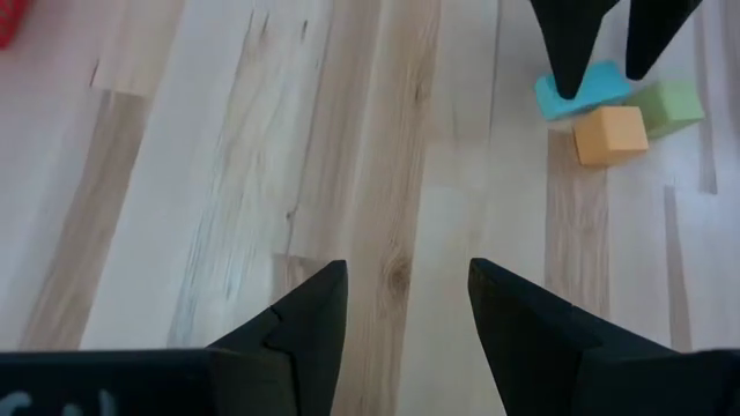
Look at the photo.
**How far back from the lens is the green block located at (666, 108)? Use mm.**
248 millimetres

